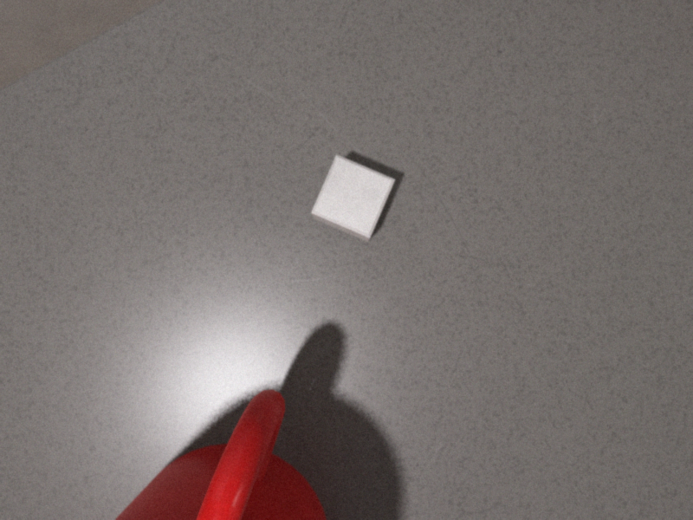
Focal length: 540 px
From this photo, how wide is the block? Report lengths in centimeters. Round it.
2

Give me the range from the camera to the block. Report lengths in centimeters. Round it.
19

